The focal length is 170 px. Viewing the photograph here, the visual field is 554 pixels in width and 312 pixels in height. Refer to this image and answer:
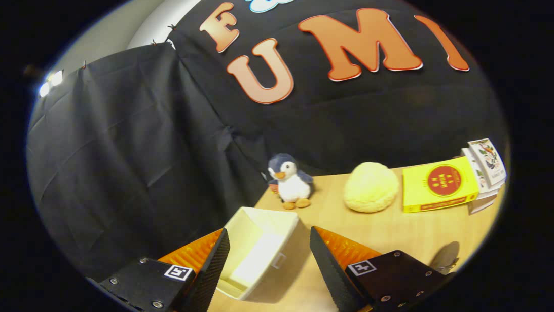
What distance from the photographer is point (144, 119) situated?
2.099 feet

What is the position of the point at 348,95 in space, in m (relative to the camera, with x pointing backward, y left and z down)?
(-0.526, -0.260, -0.253)

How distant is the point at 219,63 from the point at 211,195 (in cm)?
81.4

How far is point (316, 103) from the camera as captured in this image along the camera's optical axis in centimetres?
61.5

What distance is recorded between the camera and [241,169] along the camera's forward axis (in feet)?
3.242

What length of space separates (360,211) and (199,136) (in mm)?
866

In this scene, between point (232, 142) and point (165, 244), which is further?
point (232, 142)

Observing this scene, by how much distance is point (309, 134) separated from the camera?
0.734 metres

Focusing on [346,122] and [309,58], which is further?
[346,122]

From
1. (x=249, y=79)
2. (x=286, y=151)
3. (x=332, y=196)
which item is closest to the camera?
(x=332, y=196)

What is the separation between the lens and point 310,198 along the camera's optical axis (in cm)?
62.3

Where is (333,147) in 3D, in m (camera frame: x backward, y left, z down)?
(-0.708, -0.249, -0.045)

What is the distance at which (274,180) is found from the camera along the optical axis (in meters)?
0.632

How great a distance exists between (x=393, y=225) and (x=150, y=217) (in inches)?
38.77

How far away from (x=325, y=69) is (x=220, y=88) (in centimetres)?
57.4

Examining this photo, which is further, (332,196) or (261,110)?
(261,110)

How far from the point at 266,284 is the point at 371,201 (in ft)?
1.163

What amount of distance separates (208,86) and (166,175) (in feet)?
2.038

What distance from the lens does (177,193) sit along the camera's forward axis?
0.713m

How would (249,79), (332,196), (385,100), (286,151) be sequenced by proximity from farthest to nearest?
(286,151) > (249,79) > (332,196) > (385,100)

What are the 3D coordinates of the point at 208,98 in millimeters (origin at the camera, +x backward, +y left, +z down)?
(-886, 408, -405)

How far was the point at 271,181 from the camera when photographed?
642 millimetres

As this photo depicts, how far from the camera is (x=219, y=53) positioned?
2.119 ft
